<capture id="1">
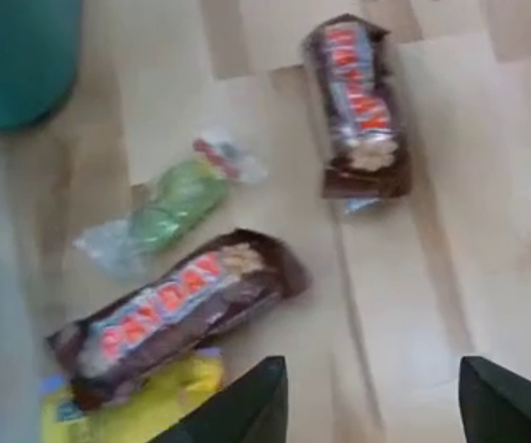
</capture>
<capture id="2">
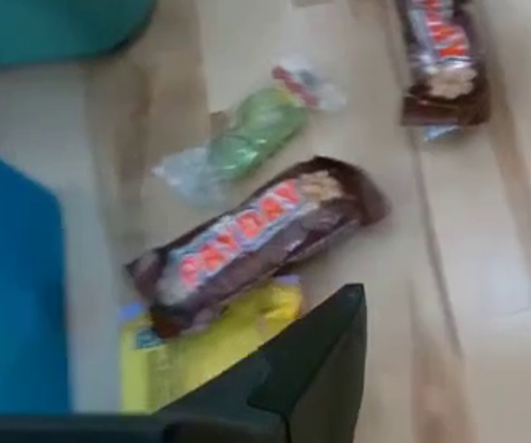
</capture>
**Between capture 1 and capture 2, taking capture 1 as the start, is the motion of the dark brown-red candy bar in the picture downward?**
no

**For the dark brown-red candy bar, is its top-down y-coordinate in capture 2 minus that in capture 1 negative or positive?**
negative

